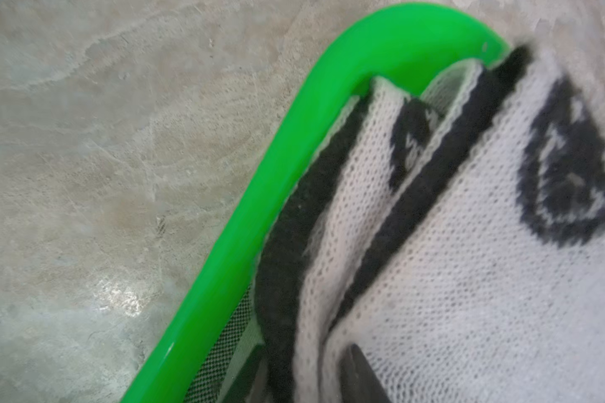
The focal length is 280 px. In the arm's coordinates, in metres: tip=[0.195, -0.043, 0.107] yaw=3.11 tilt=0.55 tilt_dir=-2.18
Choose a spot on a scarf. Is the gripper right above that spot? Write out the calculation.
Scarf: pixel (482, 278)
Where the gripper would land: (312, 345)
Gap right in the image ≈ 0.062 m
Gap up in the image ≈ 0.018 m
Image right, in the arm's axes = (cos(yaw), sin(yaw)) = (cos(3.11), sin(3.11)) = (-1.000, 0.032)
Image up, in the arm's axes = (-sin(yaw), cos(yaw)) = (-0.032, -1.000)
Move = gap right × image right + gap up × image up = 0.062 × (-1.000, 0.032) + 0.018 × (-0.032, -1.000) = (-0.063, -0.016) m
Goal = tip + move = (0.195, -0.043) + (-0.063, -0.016) = (0.132, -0.059) m
Distance to move = √((-0.063)² + (-0.016)²) = 0.065 m
Lined up (within 0.02 m)? 0.065 ≥ 0.02, so no
